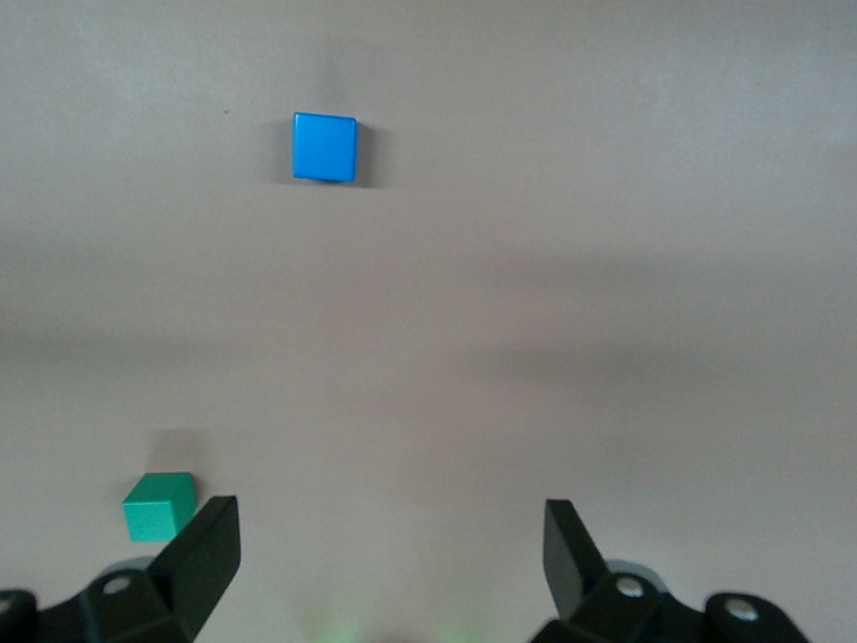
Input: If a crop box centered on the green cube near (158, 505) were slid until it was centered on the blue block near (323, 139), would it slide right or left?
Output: Right.
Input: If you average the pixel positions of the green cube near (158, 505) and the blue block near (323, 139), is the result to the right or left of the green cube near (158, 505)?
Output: Right.
